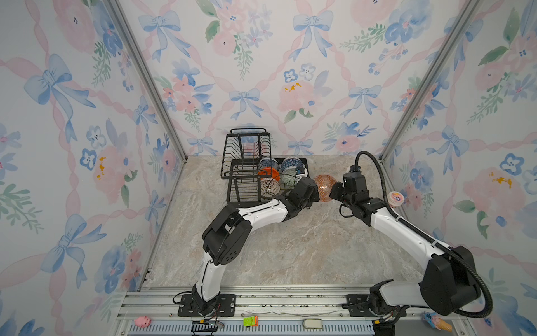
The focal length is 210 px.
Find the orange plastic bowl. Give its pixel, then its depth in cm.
(266, 172), 80.8 cm
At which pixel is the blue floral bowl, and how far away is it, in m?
(266, 162), 1.120 m
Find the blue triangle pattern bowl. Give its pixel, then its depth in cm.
(291, 161), 112.6 cm
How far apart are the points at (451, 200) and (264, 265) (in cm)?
76.2
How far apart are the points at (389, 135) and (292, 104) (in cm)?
56.9
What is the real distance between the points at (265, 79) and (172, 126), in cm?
53.3
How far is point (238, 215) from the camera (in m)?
0.54
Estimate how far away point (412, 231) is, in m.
0.50
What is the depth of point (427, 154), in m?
0.92
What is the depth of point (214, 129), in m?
1.12
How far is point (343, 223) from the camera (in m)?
0.97
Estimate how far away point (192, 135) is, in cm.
114.7
